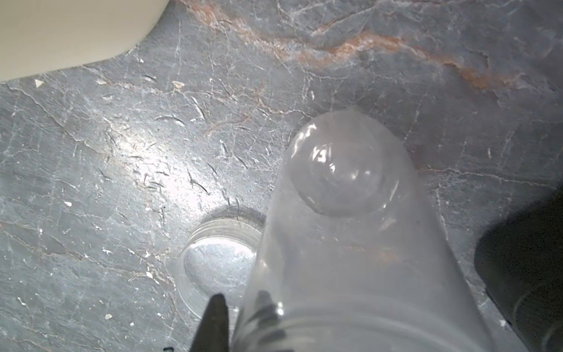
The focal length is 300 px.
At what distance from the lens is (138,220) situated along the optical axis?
0.634 feet

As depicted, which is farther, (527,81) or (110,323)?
(110,323)

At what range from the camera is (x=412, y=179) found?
17.2cm

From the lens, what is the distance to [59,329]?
0.233m

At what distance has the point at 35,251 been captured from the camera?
0.680ft

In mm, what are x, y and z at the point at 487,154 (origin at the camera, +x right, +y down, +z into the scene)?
(102, -11, 168)

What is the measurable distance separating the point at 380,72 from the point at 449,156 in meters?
0.055

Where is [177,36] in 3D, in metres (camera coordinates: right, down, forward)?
(-0.056, -0.069, 0.150)

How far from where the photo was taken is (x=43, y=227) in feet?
0.655

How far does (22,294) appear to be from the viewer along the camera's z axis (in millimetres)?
223

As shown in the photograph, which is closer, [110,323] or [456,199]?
[456,199]

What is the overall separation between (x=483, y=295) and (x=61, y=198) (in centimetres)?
26.8

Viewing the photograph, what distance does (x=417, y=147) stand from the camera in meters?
0.168

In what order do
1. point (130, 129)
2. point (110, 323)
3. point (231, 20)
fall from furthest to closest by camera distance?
point (110, 323) → point (130, 129) → point (231, 20)

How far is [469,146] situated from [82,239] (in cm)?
24.4

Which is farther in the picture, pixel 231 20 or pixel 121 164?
pixel 121 164

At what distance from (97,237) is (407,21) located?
222 millimetres

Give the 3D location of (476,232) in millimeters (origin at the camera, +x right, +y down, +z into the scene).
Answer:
(104, 27, 184)

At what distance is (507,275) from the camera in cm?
15.5

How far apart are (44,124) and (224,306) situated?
0.162m

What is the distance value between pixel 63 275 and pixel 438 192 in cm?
25.6

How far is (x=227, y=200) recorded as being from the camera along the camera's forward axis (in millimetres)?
185

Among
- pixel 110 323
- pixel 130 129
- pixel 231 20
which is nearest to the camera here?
pixel 231 20
